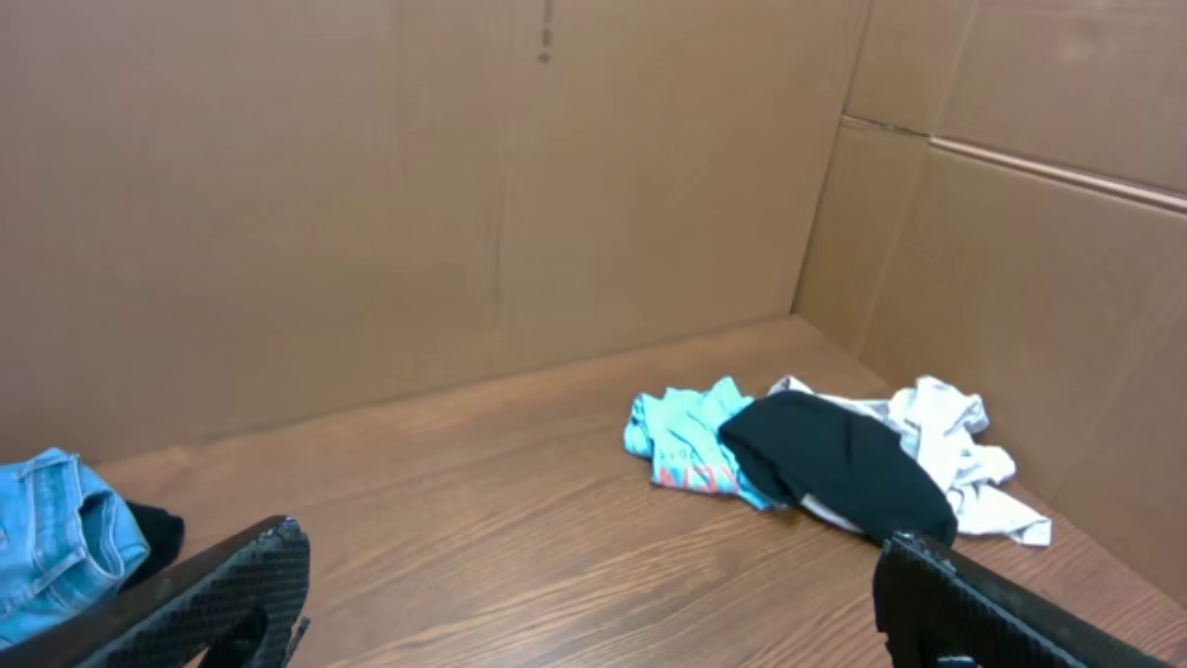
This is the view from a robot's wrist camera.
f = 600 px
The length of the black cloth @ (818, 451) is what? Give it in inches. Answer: 12.3
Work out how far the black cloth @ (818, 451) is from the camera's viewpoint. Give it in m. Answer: 0.827
